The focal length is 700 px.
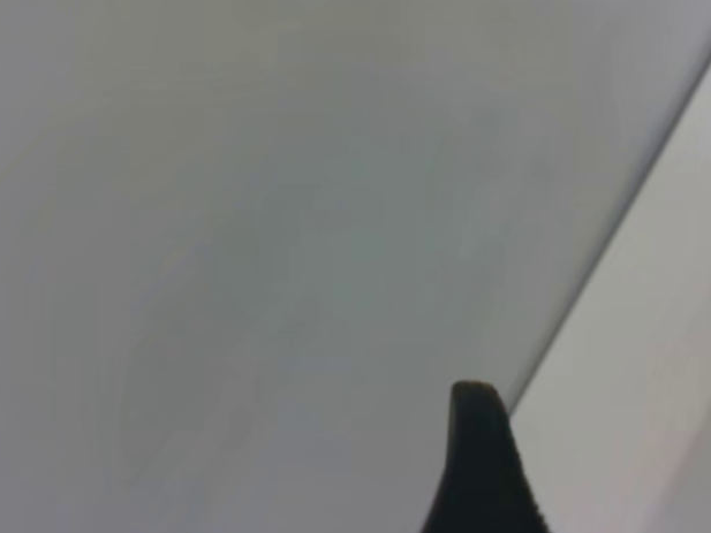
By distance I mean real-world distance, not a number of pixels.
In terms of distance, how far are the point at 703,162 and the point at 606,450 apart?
276 mm

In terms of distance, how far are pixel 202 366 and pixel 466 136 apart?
282mm

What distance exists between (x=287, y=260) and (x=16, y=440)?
0.232 meters

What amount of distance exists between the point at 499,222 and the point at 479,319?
0.300ft

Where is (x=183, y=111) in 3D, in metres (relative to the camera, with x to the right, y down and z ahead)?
(-0.117, -0.107, 0.488)

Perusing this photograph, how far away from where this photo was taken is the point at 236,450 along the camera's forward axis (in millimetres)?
583

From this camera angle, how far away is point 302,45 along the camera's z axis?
50.7 cm

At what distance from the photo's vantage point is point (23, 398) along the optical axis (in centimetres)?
50.1

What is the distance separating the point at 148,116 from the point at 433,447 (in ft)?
1.298

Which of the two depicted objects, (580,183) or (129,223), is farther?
(580,183)

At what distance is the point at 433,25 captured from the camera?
0.544 m

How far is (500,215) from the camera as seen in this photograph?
0.622 m

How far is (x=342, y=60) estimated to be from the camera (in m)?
0.522

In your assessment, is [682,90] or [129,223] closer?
[129,223]

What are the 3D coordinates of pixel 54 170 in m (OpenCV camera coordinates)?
(-0.196, -0.063, 0.467)

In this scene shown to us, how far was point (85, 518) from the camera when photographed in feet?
1.787

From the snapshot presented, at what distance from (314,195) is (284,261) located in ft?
0.187

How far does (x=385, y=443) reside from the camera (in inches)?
25.39

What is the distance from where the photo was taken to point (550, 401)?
2.089 feet

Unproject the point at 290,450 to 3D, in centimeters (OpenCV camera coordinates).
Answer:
(-5.5, 15.8, 60.5)
